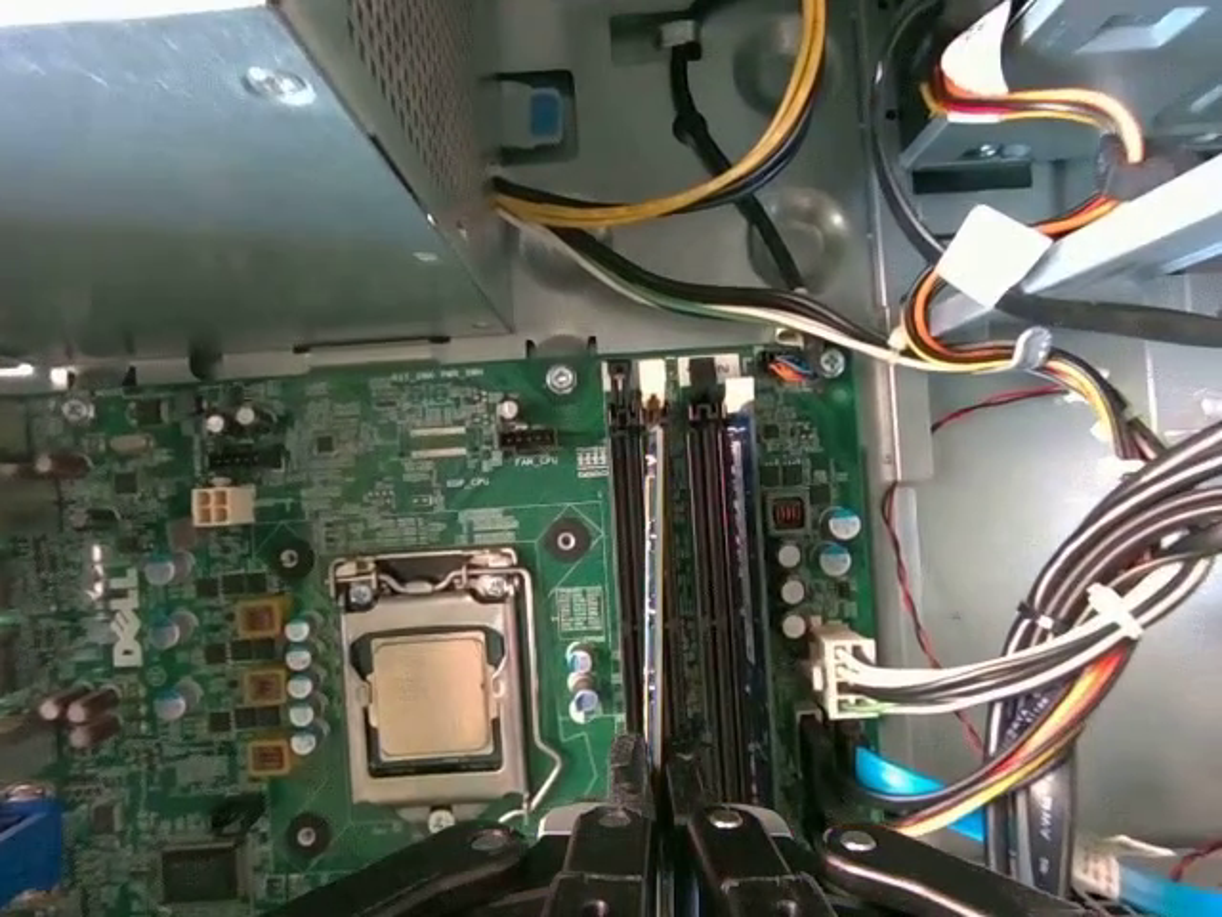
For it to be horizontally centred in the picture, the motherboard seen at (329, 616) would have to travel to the right.
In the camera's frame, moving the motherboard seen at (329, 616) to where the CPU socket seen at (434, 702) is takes 2.9 centimeters right, 2.2 centimeters down and 0.4 centimeters back.
